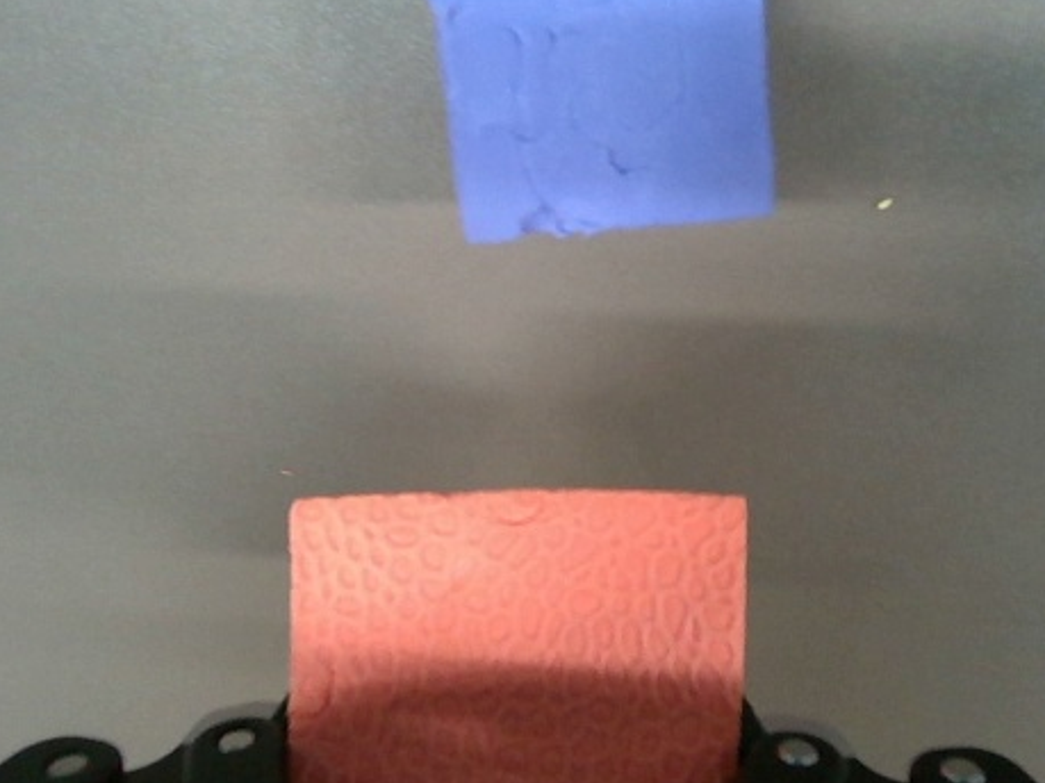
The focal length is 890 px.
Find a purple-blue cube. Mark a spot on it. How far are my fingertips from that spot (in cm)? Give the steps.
Where the fingertips would meet: at (525, 696), depth ≈ 16.4 cm
Purple-blue cube: at (599, 62), depth ≈ 16.5 cm
Ahead = object depth - fingertip depth = 16.5 - 16.4 = 0.1 cm
Right of the fingertips ≈ 1.4 cm
Down from the fingertips ≈ -11.9 cm
Straight-line distance = sqrt(ahead^2 + right^2 + down^2) = sqrt(0.1^2 + 1.4^2 + (-11.9)^2) = 12.0 cm
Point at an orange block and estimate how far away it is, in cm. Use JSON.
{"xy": [517, 629], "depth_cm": 11.3}
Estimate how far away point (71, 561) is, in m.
0.27
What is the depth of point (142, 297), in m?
0.24
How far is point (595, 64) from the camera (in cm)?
16.5
